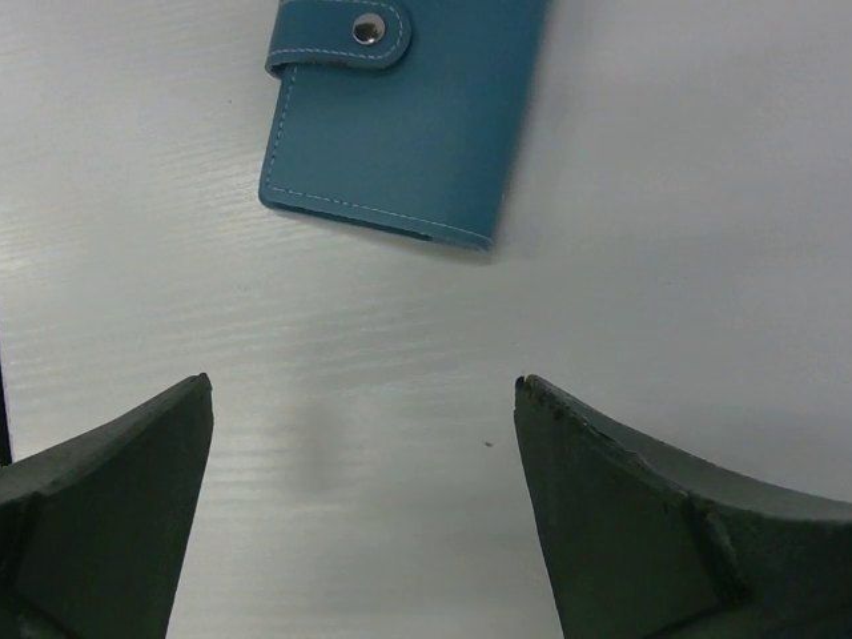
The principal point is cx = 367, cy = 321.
Operator: Please report the offset of the snap button from the fingertips as a signed x, y, z triple in mm along the camera axes x right, y up, z backward.
Robot: [2, 102, -17]
